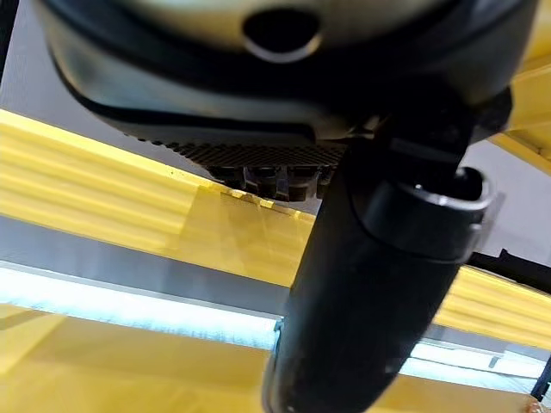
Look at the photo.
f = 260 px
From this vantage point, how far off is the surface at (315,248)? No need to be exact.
About 8 cm
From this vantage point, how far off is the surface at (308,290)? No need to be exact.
About 9 cm
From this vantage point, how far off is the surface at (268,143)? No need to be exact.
About 7 cm
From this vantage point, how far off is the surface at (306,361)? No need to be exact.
About 8 cm
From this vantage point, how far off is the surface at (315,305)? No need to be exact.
About 8 cm
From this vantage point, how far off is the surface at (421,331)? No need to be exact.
About 7 cm
